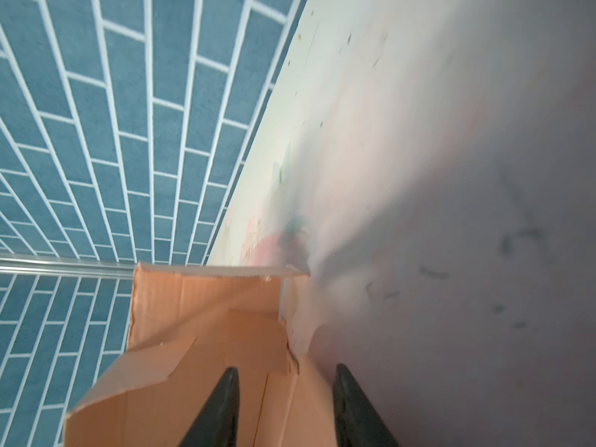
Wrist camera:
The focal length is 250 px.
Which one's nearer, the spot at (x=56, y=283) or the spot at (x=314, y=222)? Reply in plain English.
Between the spot at (x=314, y=222) and the spot at (x=56, y=283), the nearer to the camera turns out to be the spot at (x=314, y=222).
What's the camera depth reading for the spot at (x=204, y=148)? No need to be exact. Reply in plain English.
In camera coordinates, the spot at (x=204, y=148) has a depth of 14 inches.
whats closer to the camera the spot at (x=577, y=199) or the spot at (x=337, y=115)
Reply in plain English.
Depth-wise, of the spot at (x=577, y=199) and the spot at (x=337, y=115), the nearer is the spot at (x=577, y=199).
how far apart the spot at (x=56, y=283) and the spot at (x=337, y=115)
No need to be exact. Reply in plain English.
The estimated distance from the spot at (x=337, y=115) to the spot at (x=56, y=283) is 30 inches.
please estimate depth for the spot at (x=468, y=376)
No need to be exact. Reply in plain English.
Measured from the camera, the spot at (x=468, y=376) is 3 inches away.
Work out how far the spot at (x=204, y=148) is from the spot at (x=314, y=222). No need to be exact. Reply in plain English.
Measured point to point, the spot at (x=204, y=148) and the spot at (x=314, y=222) are 11 inches apart.
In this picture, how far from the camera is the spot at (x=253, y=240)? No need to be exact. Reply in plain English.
As far as I can tell, the spot at (x=253, y=240) is 11 inches from the camera.
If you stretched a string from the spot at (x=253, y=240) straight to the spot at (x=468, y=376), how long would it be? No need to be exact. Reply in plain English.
Straight-line distance, the spot at (x=253, y=240) to the spot at (x=468, y=376): 9 inches.
